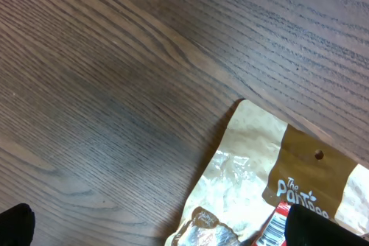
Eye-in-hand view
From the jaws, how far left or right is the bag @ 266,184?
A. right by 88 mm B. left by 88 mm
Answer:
A
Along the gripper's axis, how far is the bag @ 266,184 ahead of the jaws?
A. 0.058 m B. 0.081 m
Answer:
B
